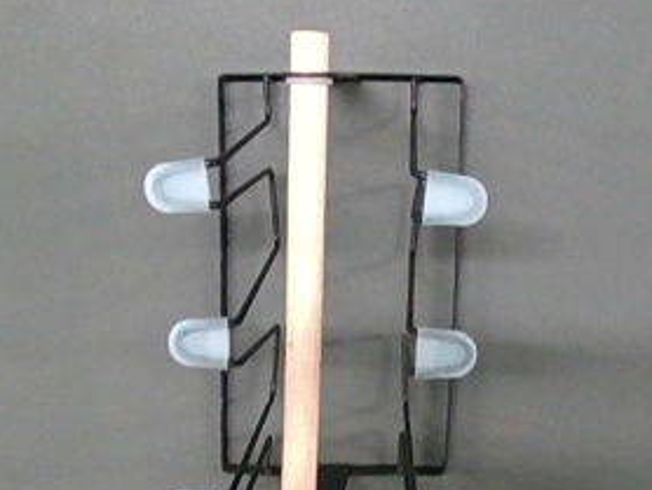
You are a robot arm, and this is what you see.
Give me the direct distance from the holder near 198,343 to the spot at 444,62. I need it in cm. 21.9 cm
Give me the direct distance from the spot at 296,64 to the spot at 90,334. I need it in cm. 26.2 cm
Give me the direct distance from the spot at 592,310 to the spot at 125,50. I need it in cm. 29.2 cm
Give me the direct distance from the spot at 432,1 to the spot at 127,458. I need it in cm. 31.2 cm
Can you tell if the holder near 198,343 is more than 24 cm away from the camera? yes
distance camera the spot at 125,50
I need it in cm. 50.7 cm
